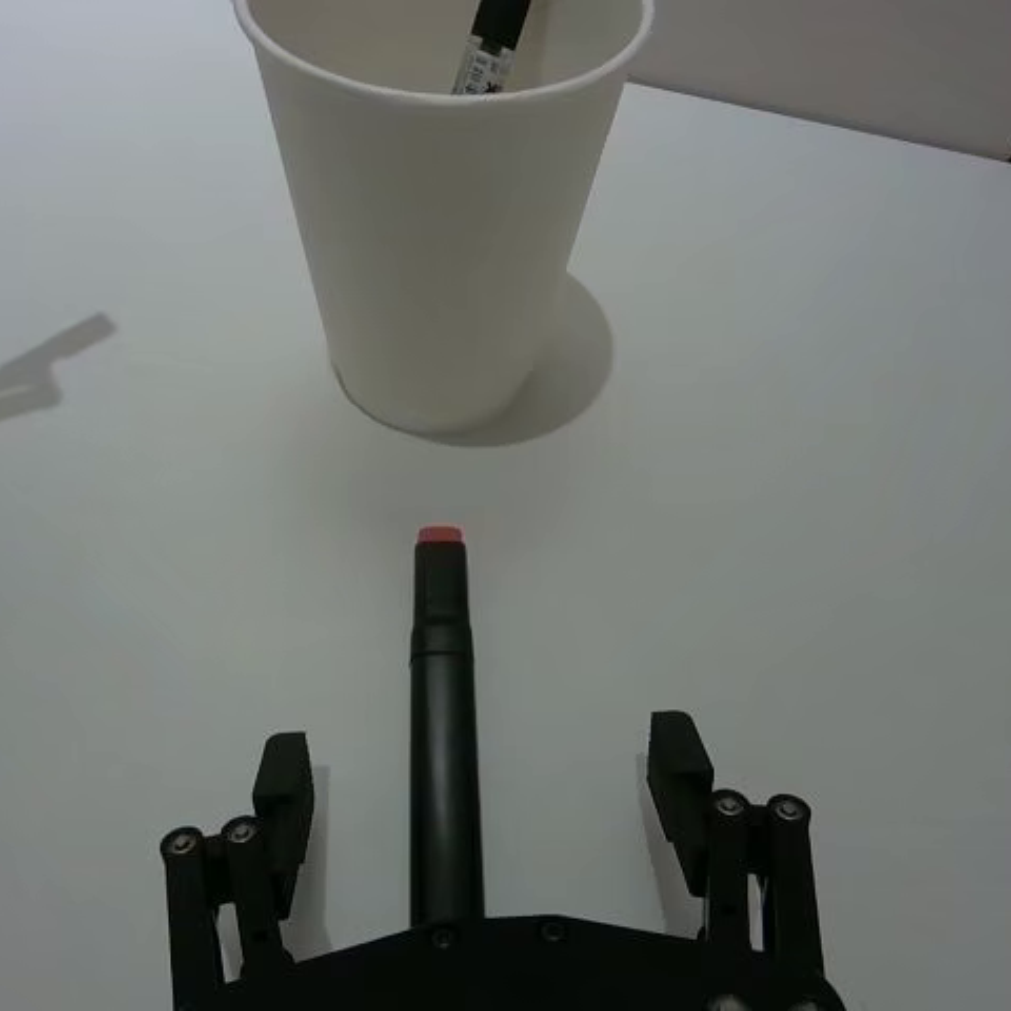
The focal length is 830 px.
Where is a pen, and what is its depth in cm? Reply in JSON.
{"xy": [445, 778], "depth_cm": 18.1}
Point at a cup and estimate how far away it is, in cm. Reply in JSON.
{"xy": [439, 201], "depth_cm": 17.6}
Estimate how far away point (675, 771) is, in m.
0.155
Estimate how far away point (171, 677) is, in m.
0.203
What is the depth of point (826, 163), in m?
0.349
